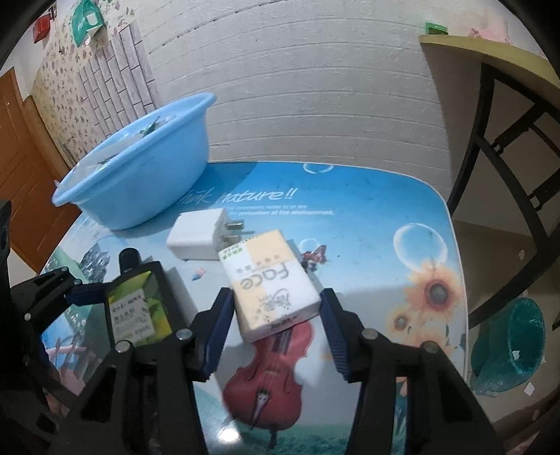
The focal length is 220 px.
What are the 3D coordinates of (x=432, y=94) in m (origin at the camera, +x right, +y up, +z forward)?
(0.429, 0.380, 0.411)

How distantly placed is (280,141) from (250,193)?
55.3 centimetres

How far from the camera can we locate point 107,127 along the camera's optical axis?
31.97 inches

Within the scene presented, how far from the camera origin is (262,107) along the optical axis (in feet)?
2.044

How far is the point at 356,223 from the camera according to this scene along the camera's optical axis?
6.71 inches

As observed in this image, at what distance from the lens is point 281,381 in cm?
9.8

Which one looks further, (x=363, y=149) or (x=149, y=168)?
(x=363, y=149)

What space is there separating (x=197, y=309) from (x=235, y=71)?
2.240 ft

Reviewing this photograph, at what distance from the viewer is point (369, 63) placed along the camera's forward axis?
1.379ft

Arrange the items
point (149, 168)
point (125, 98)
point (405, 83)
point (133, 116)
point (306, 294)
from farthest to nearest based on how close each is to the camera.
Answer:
1. point (133, 116)
2. point (125, 98)
3. point (405, 83)
4. point (149, 168)
5. point (306, 294)

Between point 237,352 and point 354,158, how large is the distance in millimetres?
693

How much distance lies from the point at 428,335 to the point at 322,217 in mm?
124

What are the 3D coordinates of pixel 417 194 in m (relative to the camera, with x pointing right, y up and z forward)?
(0.137, 0.034, 0.183)

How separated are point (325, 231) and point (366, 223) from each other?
0.036 metres

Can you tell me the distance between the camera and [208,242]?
0.148 meters

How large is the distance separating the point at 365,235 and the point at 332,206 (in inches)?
1.69

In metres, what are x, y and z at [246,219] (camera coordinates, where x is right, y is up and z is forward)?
(-0.030, 0.008, 0.194)

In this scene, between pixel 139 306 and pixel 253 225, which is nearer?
pixel 139 306

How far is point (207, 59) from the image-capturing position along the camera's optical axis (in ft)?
1.683

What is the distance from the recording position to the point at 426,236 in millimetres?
149

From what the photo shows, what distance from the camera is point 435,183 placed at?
614 mm

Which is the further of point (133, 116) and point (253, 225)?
point (133, 116)

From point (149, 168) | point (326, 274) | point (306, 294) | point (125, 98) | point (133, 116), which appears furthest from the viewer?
point (133, 116)
